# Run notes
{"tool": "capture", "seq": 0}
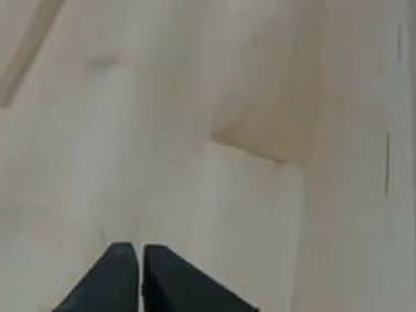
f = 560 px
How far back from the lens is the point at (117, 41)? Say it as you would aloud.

Two hundred seventy-two millimetres.

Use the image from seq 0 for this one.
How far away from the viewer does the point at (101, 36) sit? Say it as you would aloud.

Two hundred seventy-two millimetres.

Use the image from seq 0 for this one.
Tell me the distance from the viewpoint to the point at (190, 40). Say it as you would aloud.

Two hundred eighty-four millimetres.

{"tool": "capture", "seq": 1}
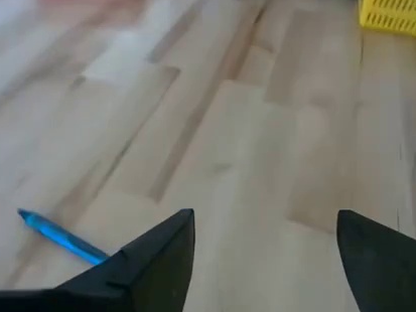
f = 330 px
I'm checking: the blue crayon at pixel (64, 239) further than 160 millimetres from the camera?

Yes.

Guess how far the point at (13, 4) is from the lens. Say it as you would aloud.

Four hundred twenty-two millimetres.

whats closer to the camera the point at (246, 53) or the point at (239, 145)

The point at (239, 145).

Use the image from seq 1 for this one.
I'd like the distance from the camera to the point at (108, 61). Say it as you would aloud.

Three hundred forty-six millimetres.

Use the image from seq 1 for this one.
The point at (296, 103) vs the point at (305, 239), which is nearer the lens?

The point at (305, 239).

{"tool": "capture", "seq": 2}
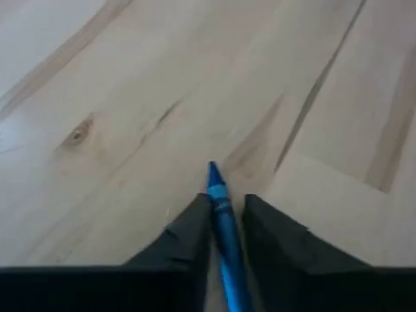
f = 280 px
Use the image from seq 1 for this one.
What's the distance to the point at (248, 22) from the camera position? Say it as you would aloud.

Four hundred eleven millimetres.

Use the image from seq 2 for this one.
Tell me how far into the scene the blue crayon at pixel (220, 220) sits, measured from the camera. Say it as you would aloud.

Ninety-six millimetres.

